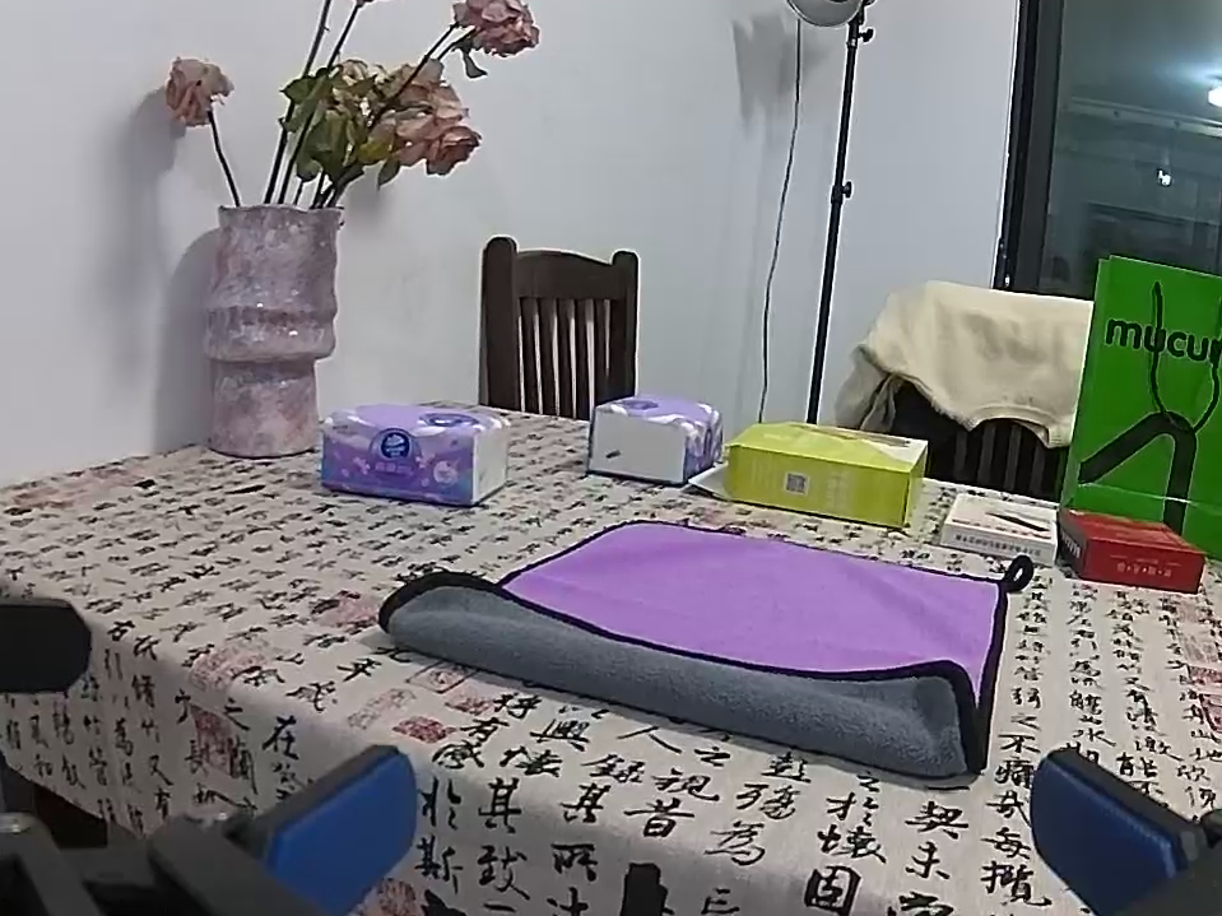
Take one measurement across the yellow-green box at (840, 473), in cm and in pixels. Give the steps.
Physical size ≈ 17.2 cm
Edges: (727, 457), (920, 485)
Size in pixels = √((920 - 727)² + (485 - 457)²) = 195 px
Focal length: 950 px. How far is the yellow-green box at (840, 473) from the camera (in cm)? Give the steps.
Depth = focal length · physical size / size in pixels = 950 · 17.2 / 195 = 83.8 cm
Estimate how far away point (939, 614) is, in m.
0.589
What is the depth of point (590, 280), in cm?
156.5
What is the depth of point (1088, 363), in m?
0.855
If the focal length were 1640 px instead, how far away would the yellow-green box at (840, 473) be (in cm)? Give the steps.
Depth = focal length · physical size / size in pixels = 1640 · 17.2 / 195 = 144.7 cm
